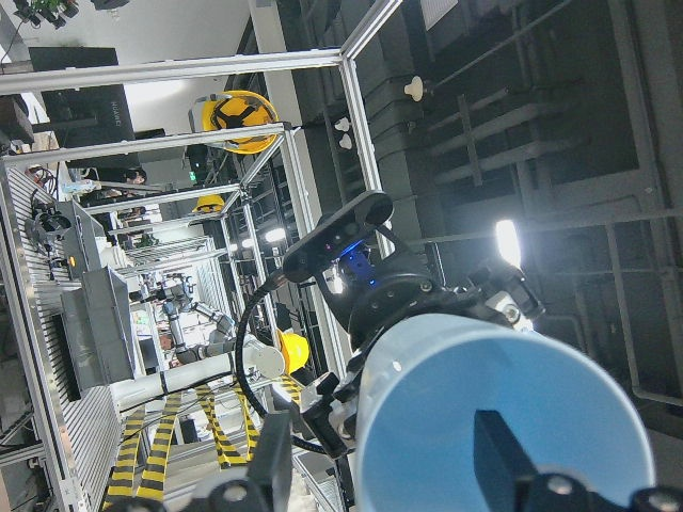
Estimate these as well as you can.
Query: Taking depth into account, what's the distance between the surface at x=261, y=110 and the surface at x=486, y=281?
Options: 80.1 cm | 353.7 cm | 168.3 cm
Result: 168.3 cm
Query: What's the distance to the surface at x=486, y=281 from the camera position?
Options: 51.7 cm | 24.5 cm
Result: 24.5 cm
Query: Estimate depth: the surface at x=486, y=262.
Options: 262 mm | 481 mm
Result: 262 mm
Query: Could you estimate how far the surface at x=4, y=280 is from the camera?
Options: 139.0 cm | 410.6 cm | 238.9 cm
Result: 139.0 cm
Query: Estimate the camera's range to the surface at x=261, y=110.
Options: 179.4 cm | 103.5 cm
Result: 179.4 cm
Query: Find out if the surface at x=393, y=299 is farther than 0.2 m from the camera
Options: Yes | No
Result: Yes
